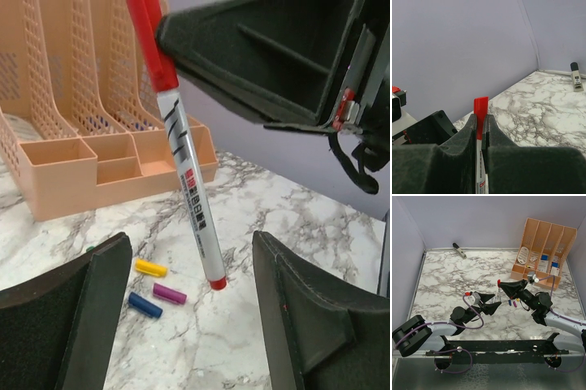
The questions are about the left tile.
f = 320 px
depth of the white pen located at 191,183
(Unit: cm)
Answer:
Measured from the camera, the white pen located at 191,183 is 14.2 centimeters away.
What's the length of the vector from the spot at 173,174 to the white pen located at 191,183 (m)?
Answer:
A straight line from the spot at 173,174 to the white pen located at 191,183 would be 0.405 meters long.
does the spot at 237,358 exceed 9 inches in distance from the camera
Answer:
yes
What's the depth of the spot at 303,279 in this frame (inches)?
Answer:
In camera coordinates, the spot at 303,279 has a depth of 3.4 inches.
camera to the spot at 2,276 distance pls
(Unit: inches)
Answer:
From the viewpoint of this photo, the spot at 2,276 is 14.0 inches away.
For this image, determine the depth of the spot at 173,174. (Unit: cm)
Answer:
From where the picture was taken, the spot at 173,174 is about 54.5 centimeters away.
